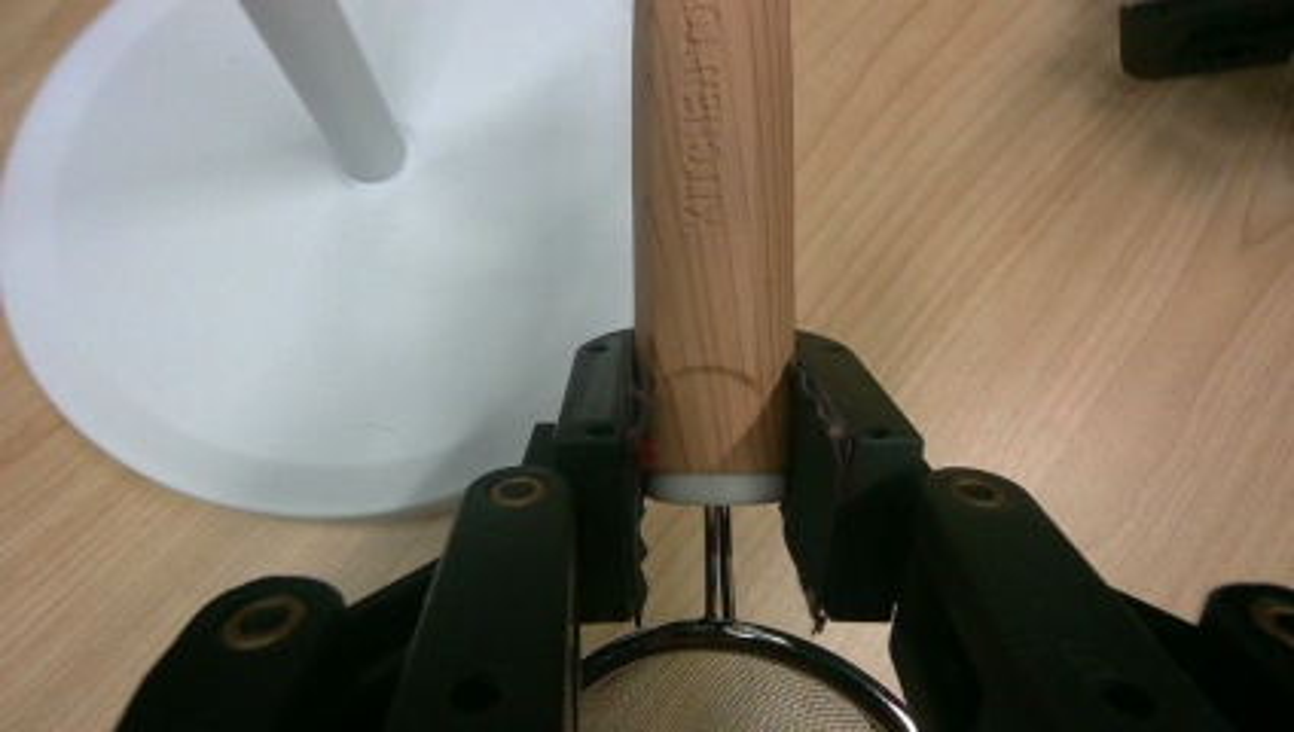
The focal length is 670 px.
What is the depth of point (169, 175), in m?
0.192
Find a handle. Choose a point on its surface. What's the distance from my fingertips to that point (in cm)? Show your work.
Where the fingertips would meet: pixel (703, 410), depth ≈ 11.4 cm
Handle: pixel (712, 230), depth ≈ 9.4 cm
Forward = object depth - fingertip depth = 9.4 - 11.4 = -2.0 cm
Right of the fingertips ≈ 0.0 cm
Down from the fingertips ≈ -2.7 cm
Straight-line distance = √(forward² + right² + down²) = √((-2.0)² + 0.0² + (-2.7)²) = 3.4 cm
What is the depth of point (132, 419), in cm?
17.1
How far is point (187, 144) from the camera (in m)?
0.195
